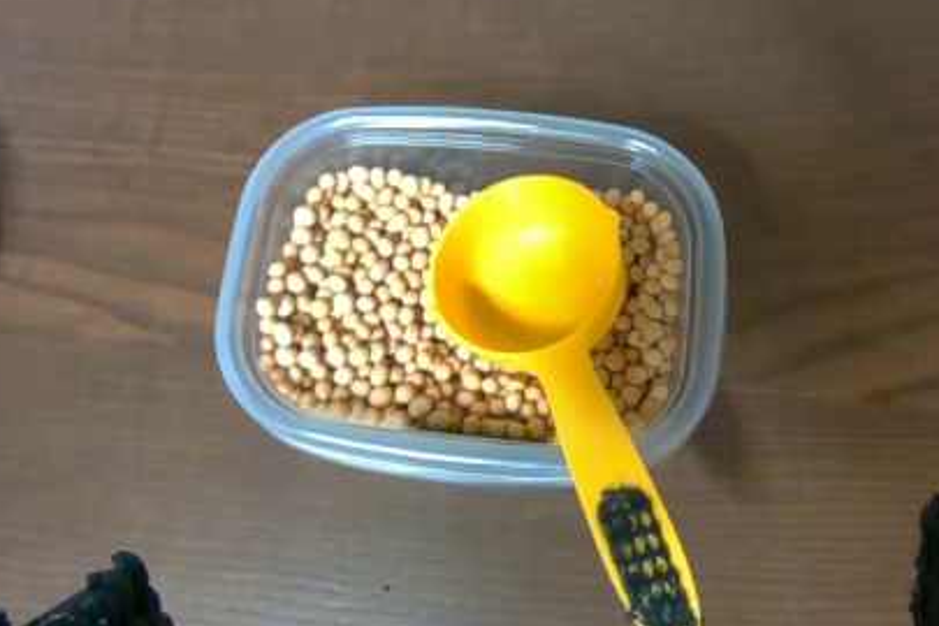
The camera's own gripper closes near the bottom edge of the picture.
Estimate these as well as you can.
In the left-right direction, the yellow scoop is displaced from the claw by 0.4 cm to the right.
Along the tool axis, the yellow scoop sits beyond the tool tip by 17.9 cm.
